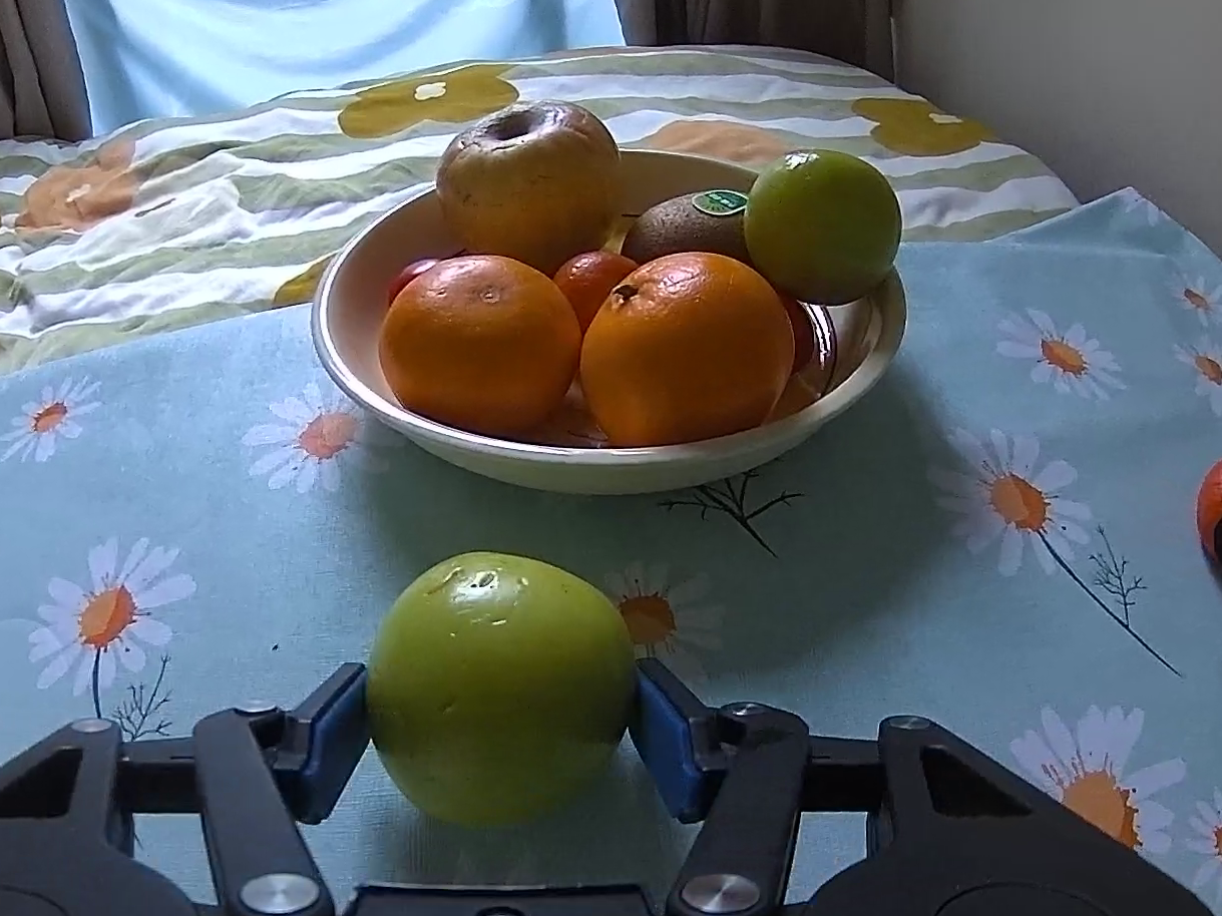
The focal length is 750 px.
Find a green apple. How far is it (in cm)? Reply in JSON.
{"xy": [502, 665], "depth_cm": 12.2}
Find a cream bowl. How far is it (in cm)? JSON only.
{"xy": [615, 469], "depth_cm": 17.7}
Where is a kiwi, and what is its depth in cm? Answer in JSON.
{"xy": [686, 225], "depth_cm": 23.8}
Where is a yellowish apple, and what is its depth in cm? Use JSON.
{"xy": [526, 180], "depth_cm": 24.0}
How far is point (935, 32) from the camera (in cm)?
95.5
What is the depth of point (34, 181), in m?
1.02
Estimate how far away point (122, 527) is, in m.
0.23
